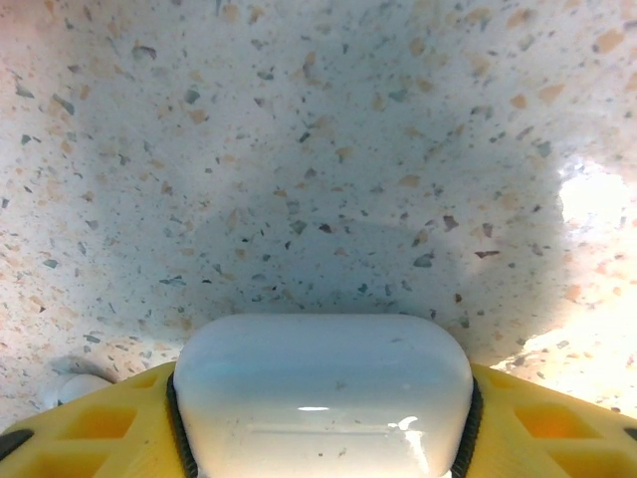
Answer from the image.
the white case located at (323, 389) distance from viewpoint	2.8 inches.
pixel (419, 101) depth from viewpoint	2.5 inches.
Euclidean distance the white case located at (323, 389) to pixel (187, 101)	2.3 inches.
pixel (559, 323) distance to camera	3.2 inches.
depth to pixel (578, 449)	2.2 inches.
